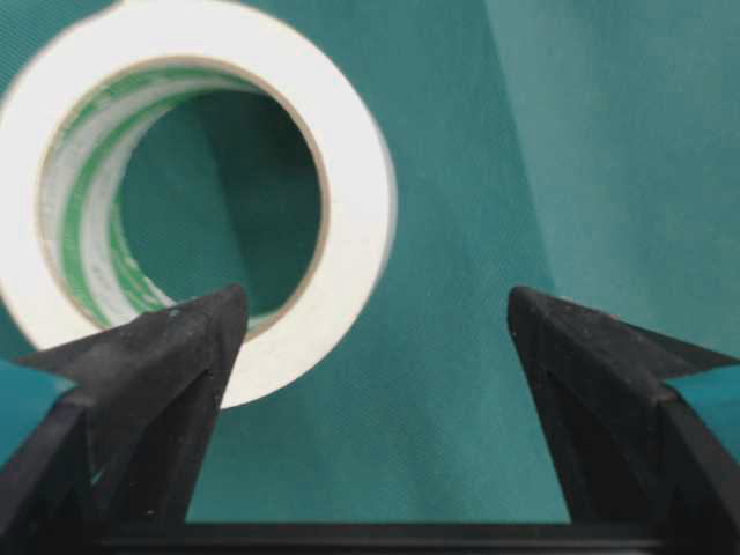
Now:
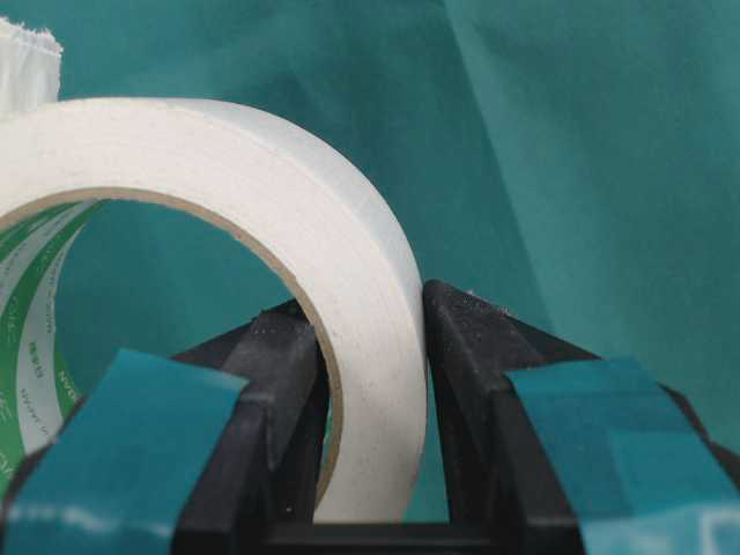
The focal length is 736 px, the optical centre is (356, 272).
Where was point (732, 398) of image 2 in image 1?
out of view
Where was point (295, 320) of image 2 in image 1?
on the gripper
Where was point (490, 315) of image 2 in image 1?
on the gripper
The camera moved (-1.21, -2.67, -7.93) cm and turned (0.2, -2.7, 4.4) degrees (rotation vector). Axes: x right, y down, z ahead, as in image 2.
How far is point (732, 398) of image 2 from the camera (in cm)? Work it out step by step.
Match in image 1: out of view, so can't triangulate
Depth ≈ 29.4 cm
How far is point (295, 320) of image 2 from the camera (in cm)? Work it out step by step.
Match in image 1: it moves with the camera, so can't triangulate
Depth ≈ 12.1 cm
